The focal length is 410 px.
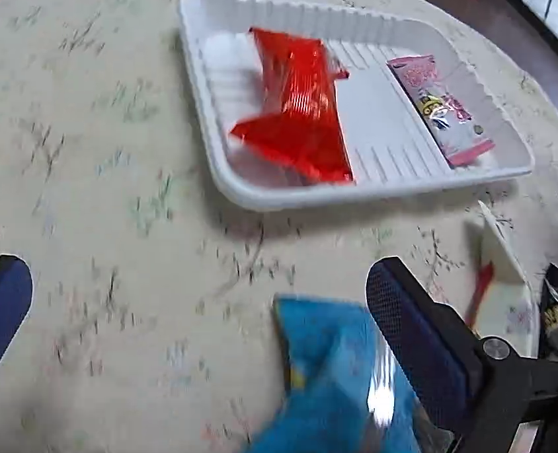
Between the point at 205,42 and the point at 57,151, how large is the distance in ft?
0.505

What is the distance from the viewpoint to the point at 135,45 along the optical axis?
28.4cm

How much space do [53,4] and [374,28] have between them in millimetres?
308

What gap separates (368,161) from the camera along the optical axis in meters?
0.288

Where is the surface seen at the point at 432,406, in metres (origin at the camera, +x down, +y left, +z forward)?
(0.041, -0.035, 0.080)

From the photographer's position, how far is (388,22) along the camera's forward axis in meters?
0.361

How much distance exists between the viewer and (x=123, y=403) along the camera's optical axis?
170mm

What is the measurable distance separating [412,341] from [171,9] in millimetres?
346

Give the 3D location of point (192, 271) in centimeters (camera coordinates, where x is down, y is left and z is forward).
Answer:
(2.4, 4.5, 21.3)

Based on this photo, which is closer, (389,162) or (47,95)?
(47,95)

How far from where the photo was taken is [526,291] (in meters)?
0.217

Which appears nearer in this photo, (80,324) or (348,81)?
(80,324)

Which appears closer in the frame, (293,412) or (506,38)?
(293,412)

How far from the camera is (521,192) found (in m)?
0.328

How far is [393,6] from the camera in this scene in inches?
17.46

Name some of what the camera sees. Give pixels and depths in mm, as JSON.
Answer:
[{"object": "tray", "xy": [350, 22], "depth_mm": 349}, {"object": "red bag", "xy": [297, 105], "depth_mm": 231}, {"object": "floral tablecloth", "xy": [53, 184], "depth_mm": 210}]

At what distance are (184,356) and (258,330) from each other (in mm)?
40

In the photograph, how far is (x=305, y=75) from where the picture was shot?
239 millimetres
